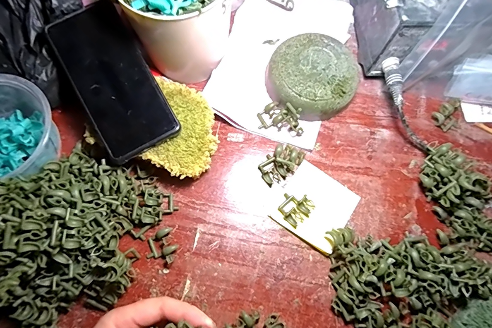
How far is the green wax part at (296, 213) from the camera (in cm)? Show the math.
Opposite edges: (284, 193), (308, 217)
Physical span ≈ 3.7 cm
Span in pixels = √((308 - 284)² + (217 - 193)²) = 34 px
Focal length ≈ 300 px
Distance from the camera = focal length · physical span / span in pixels = 300 · 3.7 / 34 = 32.6 cm
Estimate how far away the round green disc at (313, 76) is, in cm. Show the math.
Opposite edges: (265, 76), (360, 76)
Physical span ≈ 11.3 cm
Span in pixels = 360 - 265 = 95 px
Distance from the camera = focal length · physical span / span in pixels = 300 · 11.3 / 95 = 35.7 cm
